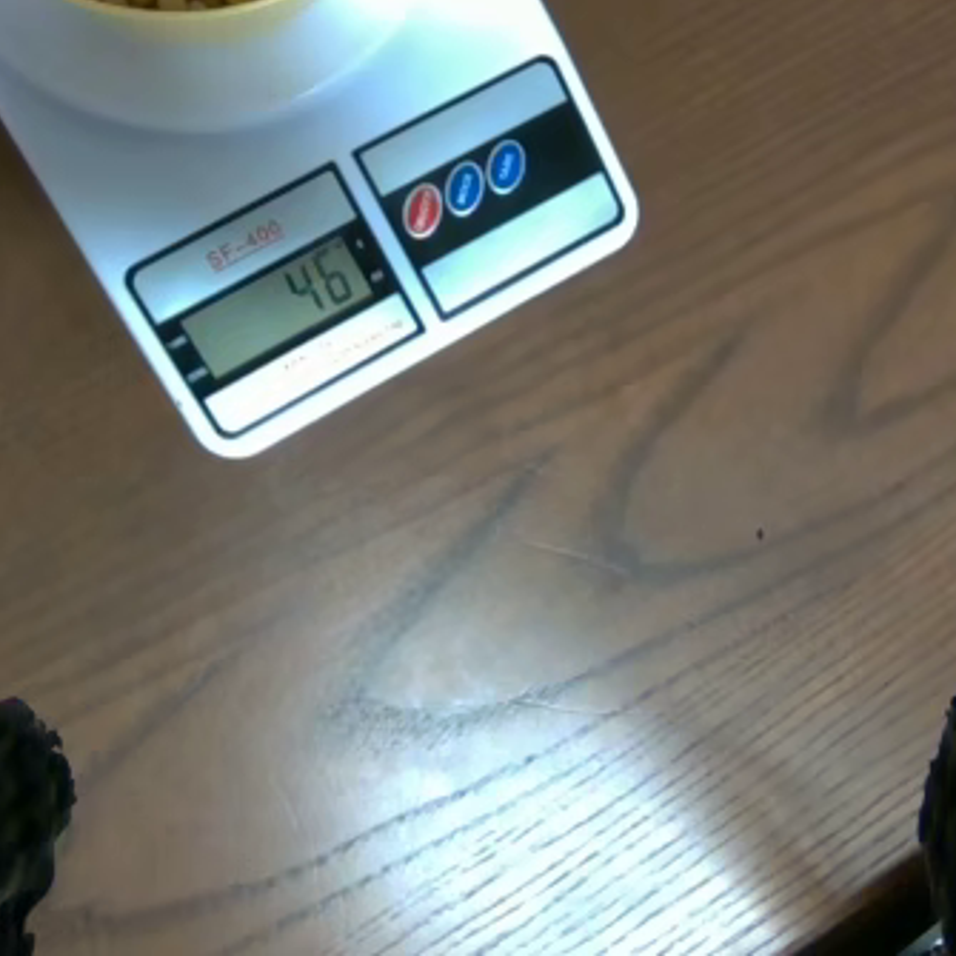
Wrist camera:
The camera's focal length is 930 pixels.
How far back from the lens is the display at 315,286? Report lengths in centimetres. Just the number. 27.1
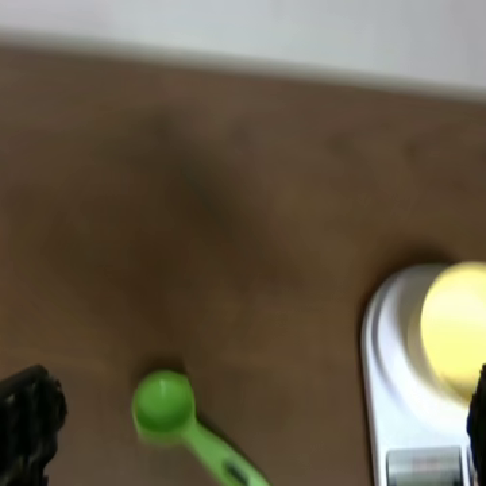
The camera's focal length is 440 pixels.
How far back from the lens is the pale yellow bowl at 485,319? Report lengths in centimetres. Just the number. 39.1
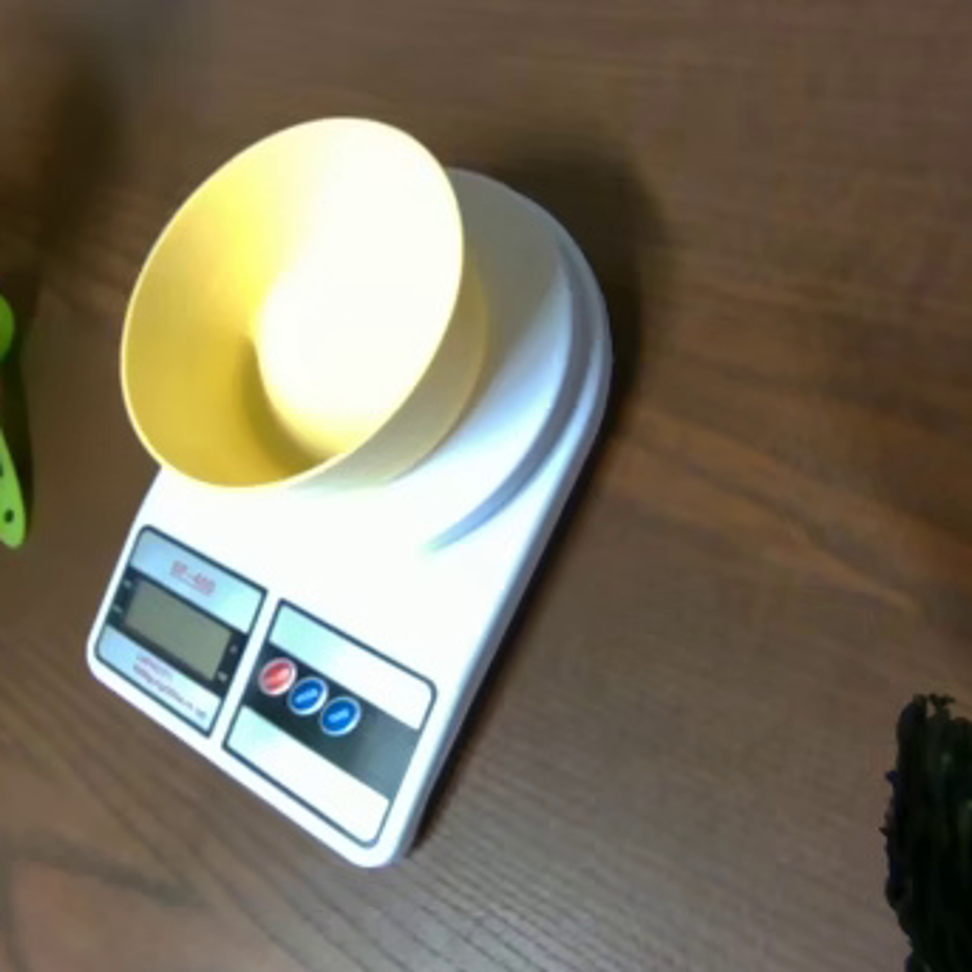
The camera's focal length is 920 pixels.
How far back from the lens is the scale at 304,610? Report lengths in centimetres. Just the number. 30.8
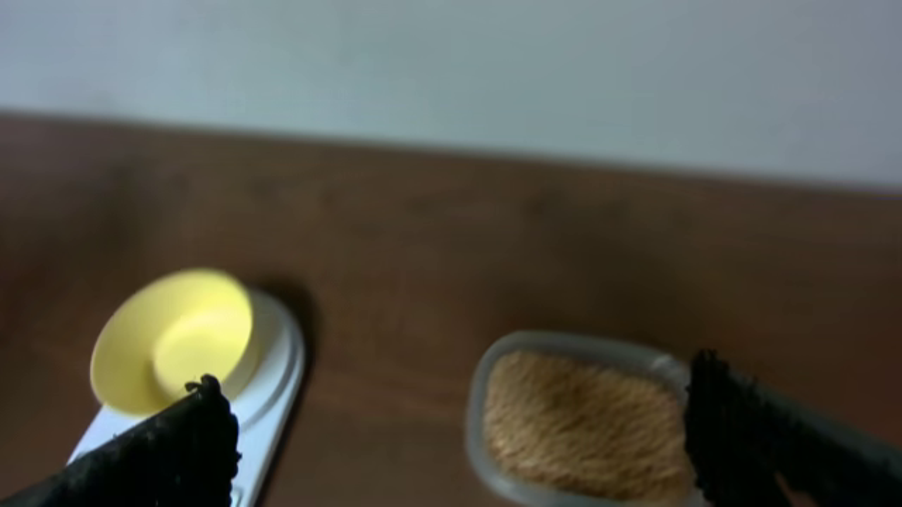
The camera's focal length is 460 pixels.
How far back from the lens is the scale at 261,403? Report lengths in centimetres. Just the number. 36.4
